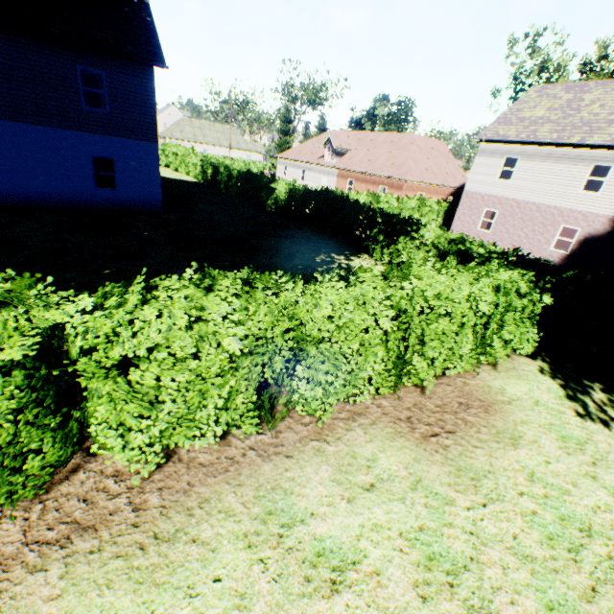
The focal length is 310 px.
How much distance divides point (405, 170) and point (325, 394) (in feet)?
94.7

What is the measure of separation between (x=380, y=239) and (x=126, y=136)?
44.4 ft

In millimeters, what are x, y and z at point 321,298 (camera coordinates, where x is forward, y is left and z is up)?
(4238, -205, 113)

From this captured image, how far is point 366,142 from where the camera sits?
36.1 metres

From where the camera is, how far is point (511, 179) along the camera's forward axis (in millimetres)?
21016

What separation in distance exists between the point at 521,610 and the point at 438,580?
85 cm

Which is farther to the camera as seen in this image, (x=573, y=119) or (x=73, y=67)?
(x=573, y=119)

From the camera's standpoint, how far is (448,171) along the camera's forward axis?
32.7 metres

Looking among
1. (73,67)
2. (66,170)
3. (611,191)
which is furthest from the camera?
(611,191)

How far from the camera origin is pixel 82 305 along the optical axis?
331cm

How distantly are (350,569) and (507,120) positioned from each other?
28.6 meters

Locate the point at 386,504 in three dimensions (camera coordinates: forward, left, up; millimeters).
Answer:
(4090, -1054, -2626)

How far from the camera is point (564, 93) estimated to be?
837 inches

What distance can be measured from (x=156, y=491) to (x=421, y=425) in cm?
425

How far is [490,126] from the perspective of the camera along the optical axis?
22.6 metres

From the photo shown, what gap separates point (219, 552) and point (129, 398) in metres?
1.95

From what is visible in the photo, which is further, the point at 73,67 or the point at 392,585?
the point at 73,67

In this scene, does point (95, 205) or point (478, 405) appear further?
point (95, 205)

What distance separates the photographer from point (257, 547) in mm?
3430

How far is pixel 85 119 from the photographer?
14.2 meters

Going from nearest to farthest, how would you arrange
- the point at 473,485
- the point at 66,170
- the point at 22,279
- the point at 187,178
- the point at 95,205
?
1. the point at 22,279
2. the point at 473,485
3. the point at 66,170
4. the point at 95,205
5. the point at 187,178

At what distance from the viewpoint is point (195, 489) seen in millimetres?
3895

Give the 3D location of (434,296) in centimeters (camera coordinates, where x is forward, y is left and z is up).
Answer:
(550, -228, 18)
